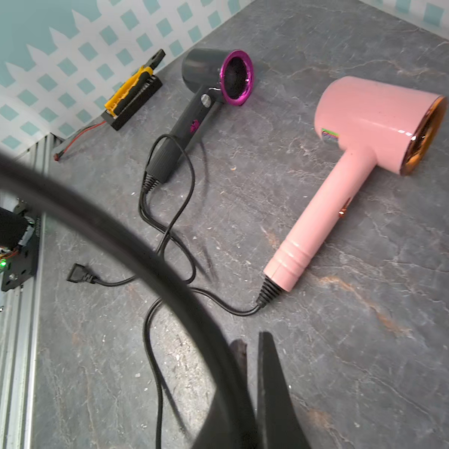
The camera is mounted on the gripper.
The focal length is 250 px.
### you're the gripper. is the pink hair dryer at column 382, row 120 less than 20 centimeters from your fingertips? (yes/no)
no

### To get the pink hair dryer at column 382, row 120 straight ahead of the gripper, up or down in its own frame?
up

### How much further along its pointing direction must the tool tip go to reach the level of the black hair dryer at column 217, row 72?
~14.6 inches

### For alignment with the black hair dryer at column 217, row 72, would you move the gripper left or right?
left

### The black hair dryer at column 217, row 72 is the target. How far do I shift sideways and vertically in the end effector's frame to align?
left by 1.8 inches; up by 4.0 inches

